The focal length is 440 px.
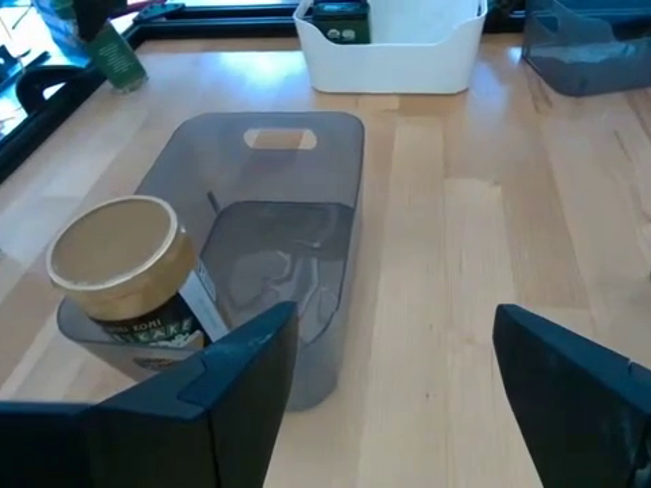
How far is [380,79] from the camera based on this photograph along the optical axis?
0.485 meters

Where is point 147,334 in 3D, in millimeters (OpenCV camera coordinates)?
(-86, 44, 217)

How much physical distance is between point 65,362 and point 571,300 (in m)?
0.348

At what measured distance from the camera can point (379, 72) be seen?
0.479 metres

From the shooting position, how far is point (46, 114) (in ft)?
1.746

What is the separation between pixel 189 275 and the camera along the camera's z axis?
0.714ft

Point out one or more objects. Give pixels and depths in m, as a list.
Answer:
- tan-lidded jar [118, 265]: 0.214 m

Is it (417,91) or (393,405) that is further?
(417,91)

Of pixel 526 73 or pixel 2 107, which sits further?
pixel 2 107

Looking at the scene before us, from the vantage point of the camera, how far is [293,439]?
0.824 ft

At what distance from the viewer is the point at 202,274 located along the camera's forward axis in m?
0.233

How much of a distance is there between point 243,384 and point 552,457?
0.186ft

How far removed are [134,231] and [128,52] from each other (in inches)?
16.66

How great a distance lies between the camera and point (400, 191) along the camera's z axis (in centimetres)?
38.4

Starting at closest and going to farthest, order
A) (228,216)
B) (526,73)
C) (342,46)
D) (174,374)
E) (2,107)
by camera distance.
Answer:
(174,374) → (228,216) → (342,46) → (526,73) → (2,107)

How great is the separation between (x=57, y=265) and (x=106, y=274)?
0.066 feet

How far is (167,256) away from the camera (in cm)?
20.2

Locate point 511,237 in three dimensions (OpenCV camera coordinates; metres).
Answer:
(0.146, -0.005, 0.334)
